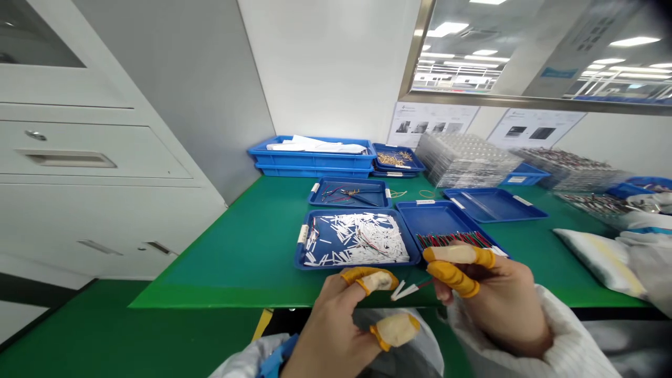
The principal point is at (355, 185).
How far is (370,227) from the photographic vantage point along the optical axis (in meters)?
0.364

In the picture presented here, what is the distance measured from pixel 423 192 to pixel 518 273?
402 millimetres

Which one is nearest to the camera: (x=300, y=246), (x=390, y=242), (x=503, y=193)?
(x=300, y=246)

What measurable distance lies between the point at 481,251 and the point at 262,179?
572 mm

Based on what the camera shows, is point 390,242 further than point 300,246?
Yes

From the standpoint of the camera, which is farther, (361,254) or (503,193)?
(503,193)

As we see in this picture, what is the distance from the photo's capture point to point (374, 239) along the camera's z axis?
337 millimetres

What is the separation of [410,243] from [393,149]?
0.500 metres

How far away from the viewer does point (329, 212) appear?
39.6cm

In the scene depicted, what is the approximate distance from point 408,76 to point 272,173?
1.958 ft

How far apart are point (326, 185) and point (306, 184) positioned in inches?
2.38

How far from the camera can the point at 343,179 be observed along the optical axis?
53.8 centimetres

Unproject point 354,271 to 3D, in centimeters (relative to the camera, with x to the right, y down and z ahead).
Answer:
(-0.1, 11.9, 17.4)

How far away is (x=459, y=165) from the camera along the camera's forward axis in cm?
48.4

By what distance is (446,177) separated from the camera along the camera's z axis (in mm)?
514

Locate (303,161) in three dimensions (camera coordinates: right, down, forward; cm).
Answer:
(-15.4, -10.0, 49.6)

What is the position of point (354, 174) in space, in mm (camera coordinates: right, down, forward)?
(-1, -51, 549)

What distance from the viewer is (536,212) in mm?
433

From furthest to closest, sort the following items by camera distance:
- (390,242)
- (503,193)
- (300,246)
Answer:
1. (503,193)
2. (390,242)
3. (300,246)

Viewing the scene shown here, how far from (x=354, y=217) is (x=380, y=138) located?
48.0 centimetres

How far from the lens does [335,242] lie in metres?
0.330

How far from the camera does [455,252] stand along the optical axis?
0.139m
